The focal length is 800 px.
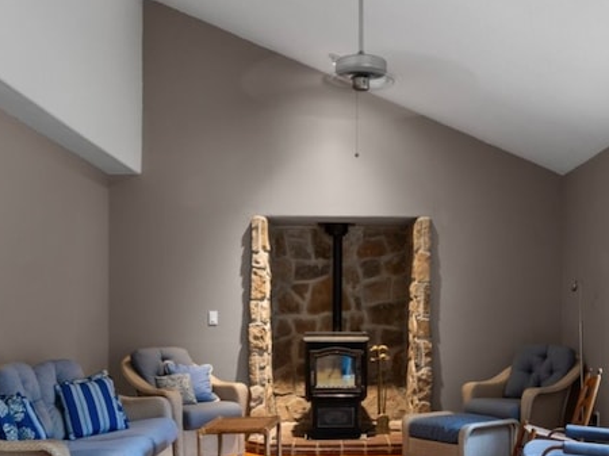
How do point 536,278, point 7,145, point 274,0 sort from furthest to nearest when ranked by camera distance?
point 536,278, point 274,0, point 7,145

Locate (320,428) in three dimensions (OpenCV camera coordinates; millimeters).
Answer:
(134, 1726, 6846)

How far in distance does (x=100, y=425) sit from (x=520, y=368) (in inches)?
143

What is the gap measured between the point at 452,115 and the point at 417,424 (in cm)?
266

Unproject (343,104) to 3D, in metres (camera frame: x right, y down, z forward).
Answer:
(0.35, -1.12, 7.34)

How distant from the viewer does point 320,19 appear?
20.0 feet

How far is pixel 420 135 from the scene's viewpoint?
731 cm

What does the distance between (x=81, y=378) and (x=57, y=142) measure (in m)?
1.73

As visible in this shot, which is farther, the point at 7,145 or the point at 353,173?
the point at 353,173

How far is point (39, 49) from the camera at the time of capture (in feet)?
15.7

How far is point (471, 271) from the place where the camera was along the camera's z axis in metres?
7.24

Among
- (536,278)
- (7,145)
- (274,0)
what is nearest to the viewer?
(7,145)

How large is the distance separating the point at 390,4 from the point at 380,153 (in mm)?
2132

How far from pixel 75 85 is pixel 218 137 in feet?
6.72

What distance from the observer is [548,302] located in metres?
7.21

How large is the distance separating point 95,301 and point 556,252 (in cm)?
412

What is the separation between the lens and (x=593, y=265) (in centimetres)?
637

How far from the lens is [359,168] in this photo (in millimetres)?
7265

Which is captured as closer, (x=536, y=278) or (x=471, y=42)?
(x=471, y=42)

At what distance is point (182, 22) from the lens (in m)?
7.38

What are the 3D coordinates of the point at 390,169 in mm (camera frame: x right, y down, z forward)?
(779, -525, 7279)

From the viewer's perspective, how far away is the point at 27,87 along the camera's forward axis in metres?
4.59
